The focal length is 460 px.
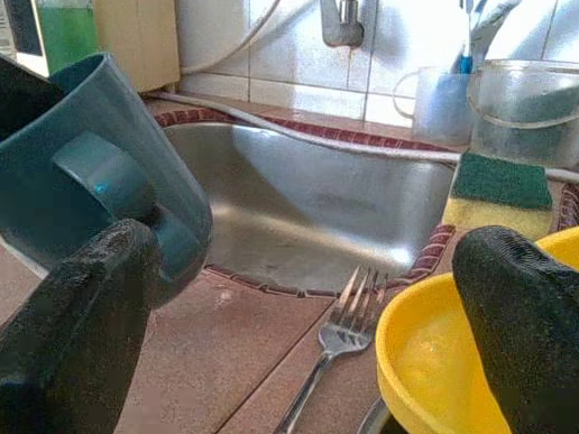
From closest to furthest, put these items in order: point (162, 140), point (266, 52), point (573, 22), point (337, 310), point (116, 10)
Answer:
point (162, 140)
point (337, 310)
point (573, 22)
point (116, 10)
point (266, 52)

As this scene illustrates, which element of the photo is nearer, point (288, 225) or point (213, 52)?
point (288, 225)

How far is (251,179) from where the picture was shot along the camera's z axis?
2.108ft

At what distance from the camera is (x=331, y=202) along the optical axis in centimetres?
59.2

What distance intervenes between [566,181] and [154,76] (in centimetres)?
54.4

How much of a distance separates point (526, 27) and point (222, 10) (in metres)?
0.410

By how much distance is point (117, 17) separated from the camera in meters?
0.583

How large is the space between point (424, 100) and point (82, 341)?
51.3cm

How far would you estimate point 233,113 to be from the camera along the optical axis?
625 millimetres

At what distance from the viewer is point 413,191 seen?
51.8 cm

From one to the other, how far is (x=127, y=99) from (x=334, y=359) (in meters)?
0.143

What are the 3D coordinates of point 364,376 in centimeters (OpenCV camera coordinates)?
(3.3, 7.1, 20.1)

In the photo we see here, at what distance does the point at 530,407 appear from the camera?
0.247 ft

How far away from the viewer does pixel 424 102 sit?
51.9cm

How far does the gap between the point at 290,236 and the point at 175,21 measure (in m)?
0.374

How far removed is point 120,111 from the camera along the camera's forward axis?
6.32 inches

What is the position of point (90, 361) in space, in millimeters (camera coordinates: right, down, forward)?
(-29, 21, 65)

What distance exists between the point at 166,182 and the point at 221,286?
96mm

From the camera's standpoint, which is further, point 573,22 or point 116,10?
point 116,10

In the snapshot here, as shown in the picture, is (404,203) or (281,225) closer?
(404,203)

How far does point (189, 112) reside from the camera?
0.640 metres

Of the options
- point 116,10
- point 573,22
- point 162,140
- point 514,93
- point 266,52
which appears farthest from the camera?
point 266,52

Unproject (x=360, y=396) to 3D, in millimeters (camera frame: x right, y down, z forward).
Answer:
(30, 76, 192)
